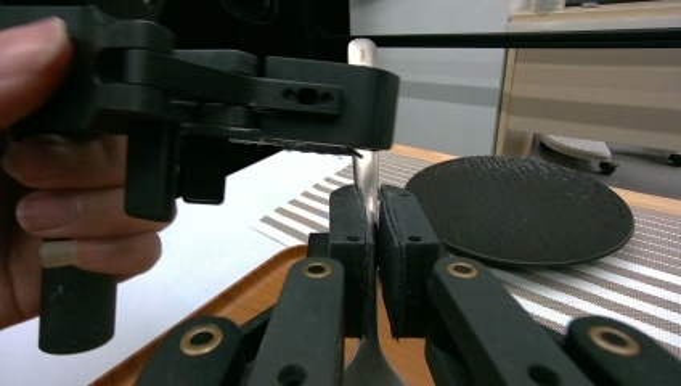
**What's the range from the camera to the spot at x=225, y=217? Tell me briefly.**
Maybe 16.3 inches.

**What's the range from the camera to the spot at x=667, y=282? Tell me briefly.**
Maybe 10.7 inches.

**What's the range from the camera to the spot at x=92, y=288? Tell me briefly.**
Maybe 5.6 inches.

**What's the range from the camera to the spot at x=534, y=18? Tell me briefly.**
Maybe 45.1 inches.

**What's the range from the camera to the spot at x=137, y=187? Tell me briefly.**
Maybe 4.1 inches.

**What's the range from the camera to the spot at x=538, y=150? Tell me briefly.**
Maybe 73.6 inches.

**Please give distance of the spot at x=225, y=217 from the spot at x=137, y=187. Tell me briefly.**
Just about 12.6 inches.

